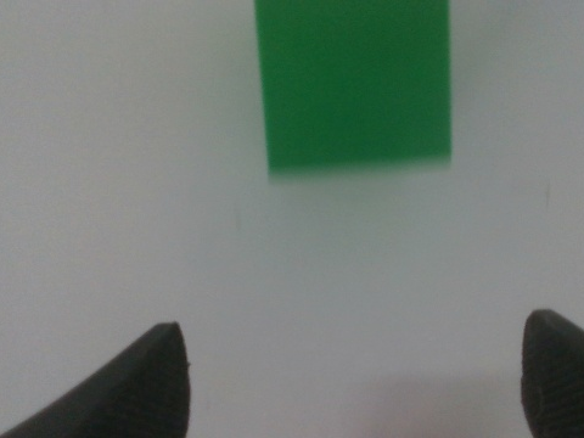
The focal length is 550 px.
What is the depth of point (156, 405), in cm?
10.1
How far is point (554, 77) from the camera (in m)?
0.200
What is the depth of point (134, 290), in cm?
19.6
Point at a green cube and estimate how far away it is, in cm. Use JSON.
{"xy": [352, 52], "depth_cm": 15.3}
